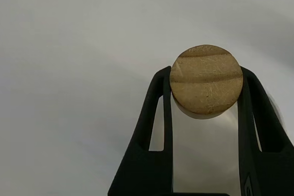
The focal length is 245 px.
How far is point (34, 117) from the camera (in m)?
0.248
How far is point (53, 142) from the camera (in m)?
0.245
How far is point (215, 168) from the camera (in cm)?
24.0
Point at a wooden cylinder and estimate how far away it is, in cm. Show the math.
Position in the image: (206, 79)
Edges: (170, 72), (242, 88)
Span in pixels = √((242 − 170)² + (88 − 72)²) = 74 px
Real span ≈ 3.6 cm
Distance from the camera = focal length × real span ÷ span in pixels = 245 × 3.6 ÷ 74 = 11.9 cm
